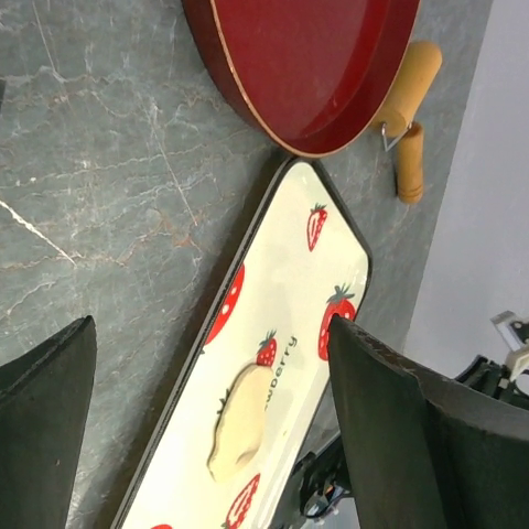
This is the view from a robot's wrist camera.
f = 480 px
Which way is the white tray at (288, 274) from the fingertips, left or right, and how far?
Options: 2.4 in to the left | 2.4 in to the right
2.4 in to the right
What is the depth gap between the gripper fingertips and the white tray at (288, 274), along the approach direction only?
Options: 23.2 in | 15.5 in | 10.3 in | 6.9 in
6.9 in
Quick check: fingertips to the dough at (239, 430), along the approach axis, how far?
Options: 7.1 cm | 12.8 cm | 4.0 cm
7.1 cm
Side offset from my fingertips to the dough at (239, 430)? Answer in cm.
2.0 cm to the right
